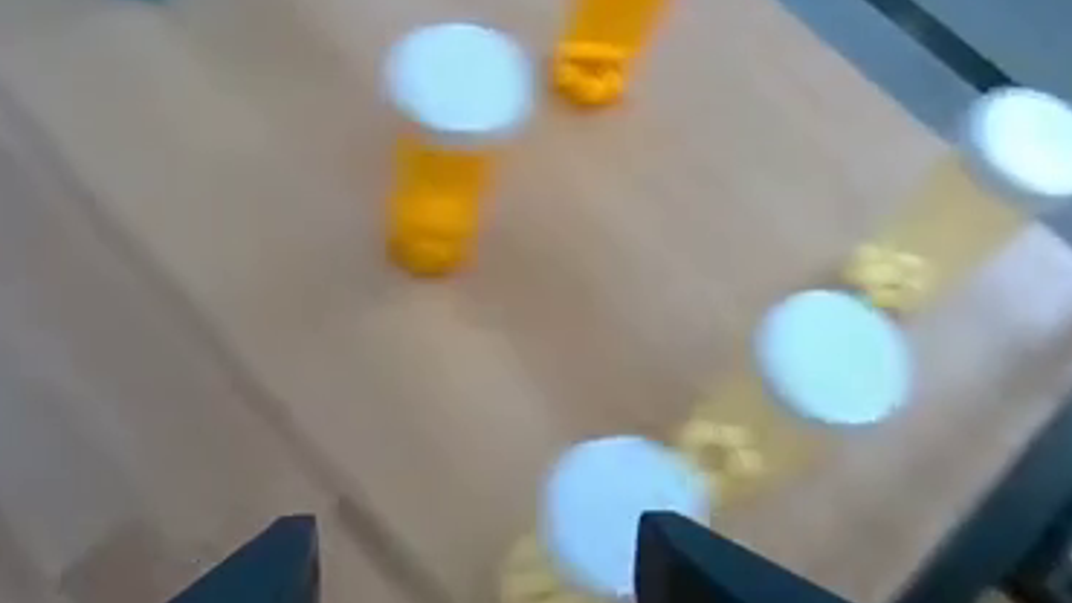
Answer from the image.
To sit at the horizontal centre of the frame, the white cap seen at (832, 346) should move left.
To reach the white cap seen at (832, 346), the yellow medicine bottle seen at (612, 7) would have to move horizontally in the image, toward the right.
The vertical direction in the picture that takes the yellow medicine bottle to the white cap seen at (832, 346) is down.
